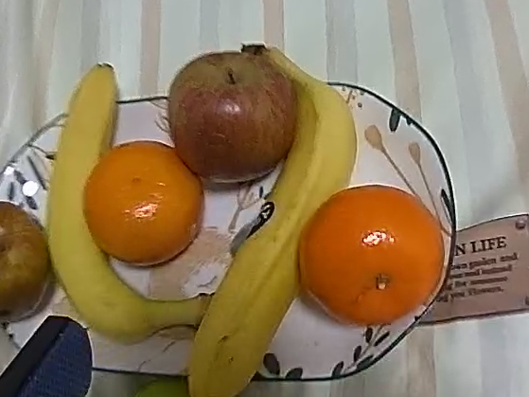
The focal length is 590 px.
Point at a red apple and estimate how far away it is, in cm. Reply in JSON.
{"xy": [233, 108], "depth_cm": 25.9}
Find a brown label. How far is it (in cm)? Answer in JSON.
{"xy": [496, 279], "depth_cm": 25.4}
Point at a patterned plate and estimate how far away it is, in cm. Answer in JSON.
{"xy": [396, 151], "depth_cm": 29.1}
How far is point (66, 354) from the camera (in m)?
0.093
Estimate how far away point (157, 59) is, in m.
0.344
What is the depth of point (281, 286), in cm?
24.9
